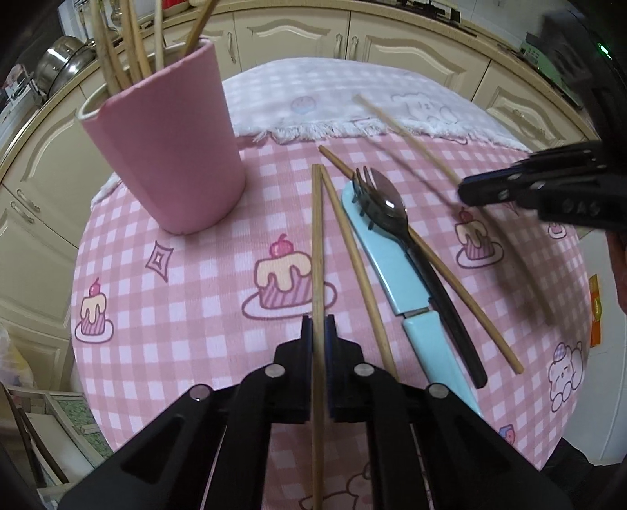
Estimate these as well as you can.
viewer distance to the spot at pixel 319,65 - 10 inches
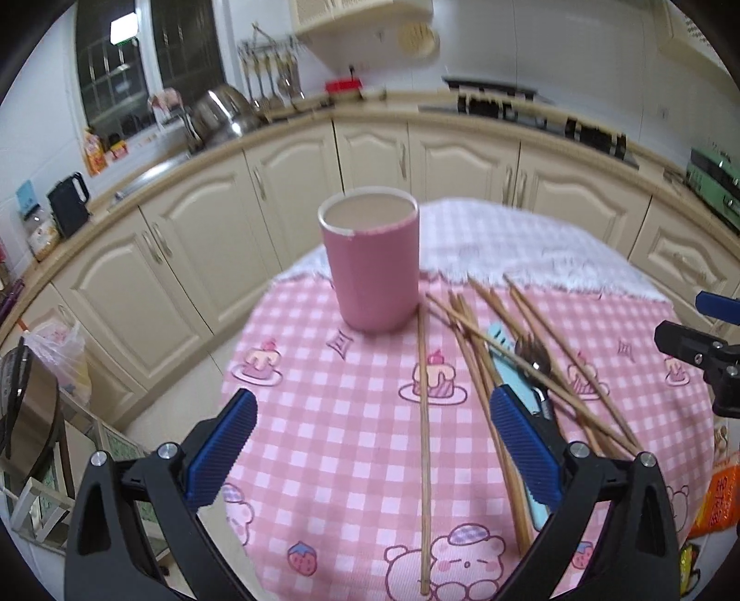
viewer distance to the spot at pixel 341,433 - 8 inches
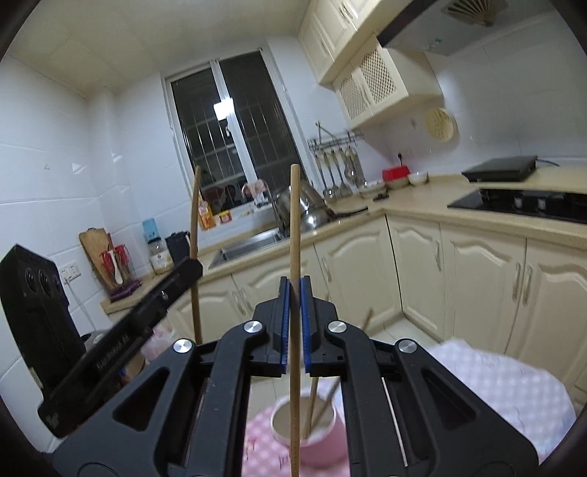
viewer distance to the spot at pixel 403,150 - 62 inches
